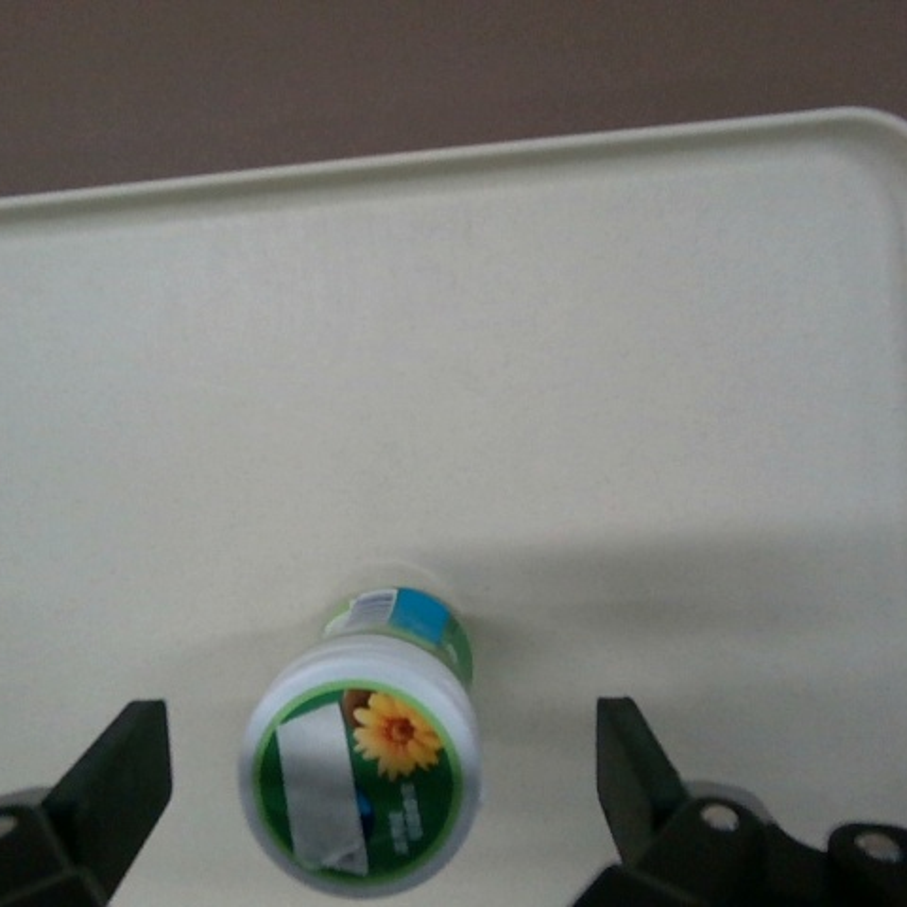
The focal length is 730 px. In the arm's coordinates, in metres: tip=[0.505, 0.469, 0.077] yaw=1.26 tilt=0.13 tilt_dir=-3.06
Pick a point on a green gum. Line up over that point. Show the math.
Green gum: pixel (361, 764)
Where the gripper would land: (386, 704)
Error right in the image ≈ -0.006 m
Error up in the image ≈ -0.012 m
Image right, in the arm's axes = (cos(yaw), sin(yaw)) = (cos(1.26), sin(1.26)) = (0.306, 0.952)
Image up, in the arm's axes = (-sin(yaw), cos(yaw)) = (-0.952, 0.306)
Move = error right × image right + error up × image up = -0.006 × (0.306, 0.952) + (-0.012) × (-0.952, 0.306) = (0.010, -0.009) m
New position = tip + move = (0.505, 0.469) + (0.010, -0.009) = (0.515, 0.460) m
Distance to move = √(0.010² + (-0.009)²) = 0.013 m
Lined up before the move (within 0.02 m)? 0.013 < 0.02, so yes
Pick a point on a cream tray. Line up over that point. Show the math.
Cream tray: pixel (386, 378)
Where the gripper would land: (386, 704)
Error right in the image ≈ -0.008 m
Error up in the image ≈ 0.077 m
Image right, in the arm's axes = (cos(yaw), sin(yaw)) = (cos(1.26), sin(1.26)) = (0.306, 0.952)
Image up, in the arm's axes = (-sin(yaw), cos(yaw)) = (-0.952, 0.306)
Move = error right × image right + error up × image up = -0.008 × (0.306, 0.952) + 0.077 × (-0.952, 0.306) = (-0.076, 0.016) m
New position = tip + move = (0.505, 0.469) + (-0.076, 0.016) = (0.429, 0.485) m
Distance to move = √((-0.076)² + 0.016²) = 0.078 m
Lined up before the move (within 0.02 m)? 0.078 ≥ 0.02, so no
